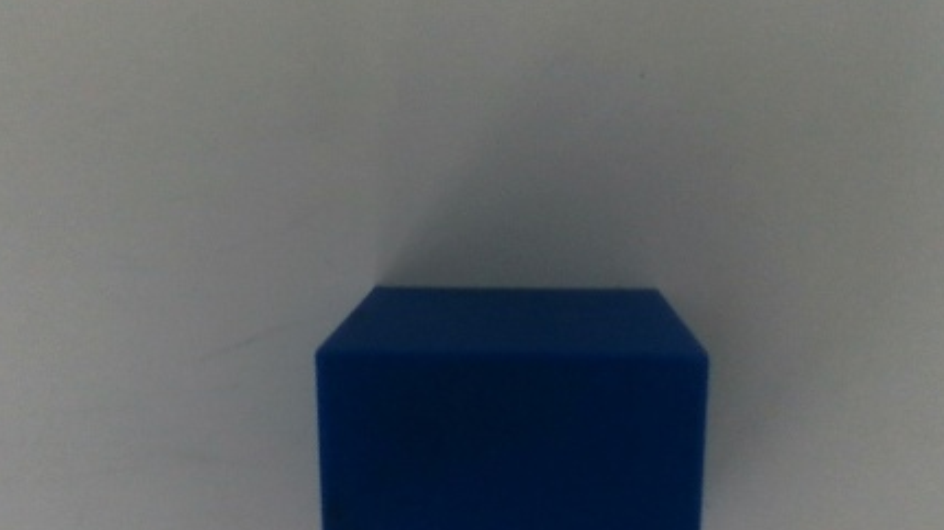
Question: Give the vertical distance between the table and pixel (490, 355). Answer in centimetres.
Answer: 4.7

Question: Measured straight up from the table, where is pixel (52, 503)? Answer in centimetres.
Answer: 0.0

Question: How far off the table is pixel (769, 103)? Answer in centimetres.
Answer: 0.0

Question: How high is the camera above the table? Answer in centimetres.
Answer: 16.6

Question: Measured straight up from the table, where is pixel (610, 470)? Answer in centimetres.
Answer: 4.8

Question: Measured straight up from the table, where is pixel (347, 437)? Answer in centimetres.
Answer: 4.8

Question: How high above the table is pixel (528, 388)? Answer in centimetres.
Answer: 4.8

